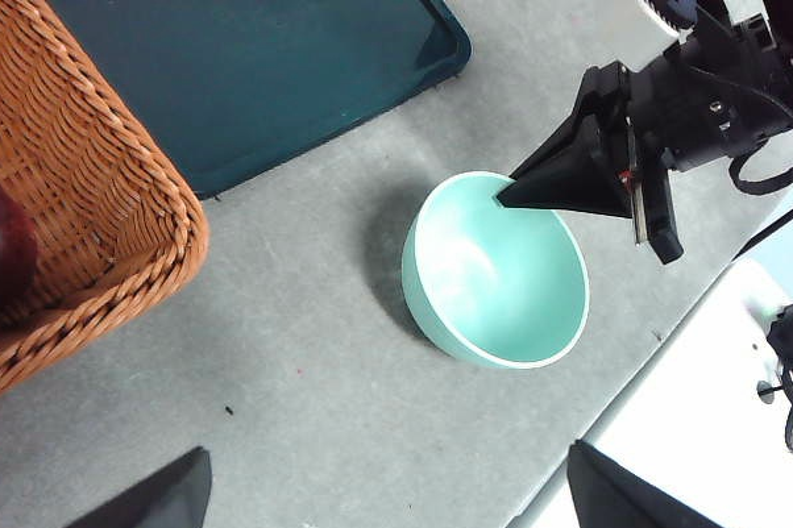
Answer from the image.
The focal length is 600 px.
For the fingers to point right at the basket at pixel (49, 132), the wrist-cam view says move up.
The basket is positioned to the gripper's left.
